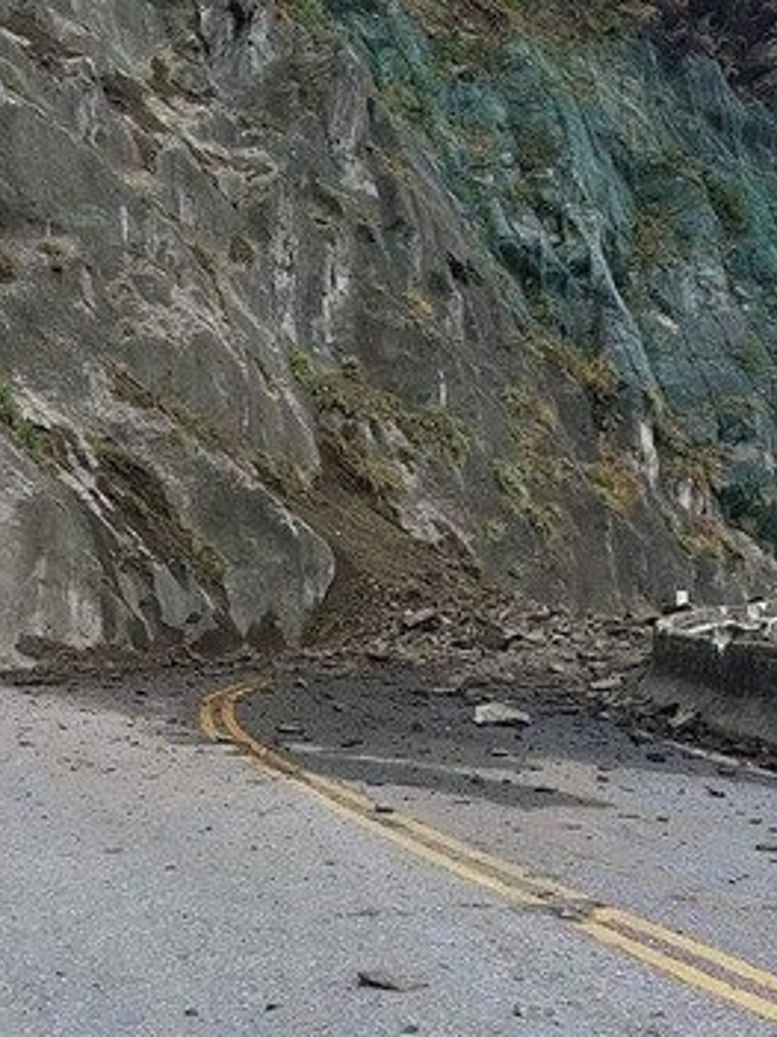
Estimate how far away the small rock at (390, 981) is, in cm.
467.2
